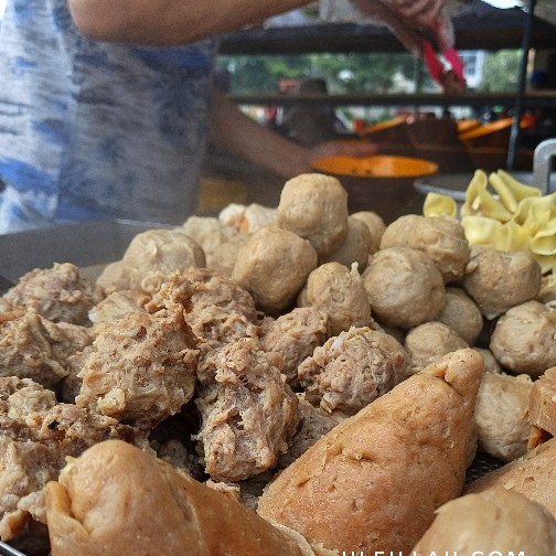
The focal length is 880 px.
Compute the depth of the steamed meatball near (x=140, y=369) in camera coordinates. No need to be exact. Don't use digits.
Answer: thirty-six centimetres
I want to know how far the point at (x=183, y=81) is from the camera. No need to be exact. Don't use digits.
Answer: seventy-two centimetres
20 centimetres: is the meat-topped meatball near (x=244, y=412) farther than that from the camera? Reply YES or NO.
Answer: YES
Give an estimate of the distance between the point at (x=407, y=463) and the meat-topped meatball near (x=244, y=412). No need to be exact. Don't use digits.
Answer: seven centimetres
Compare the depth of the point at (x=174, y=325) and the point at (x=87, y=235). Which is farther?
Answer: the point at (x=87, y=235)
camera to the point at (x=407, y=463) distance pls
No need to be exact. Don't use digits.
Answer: thirty-five centimetres
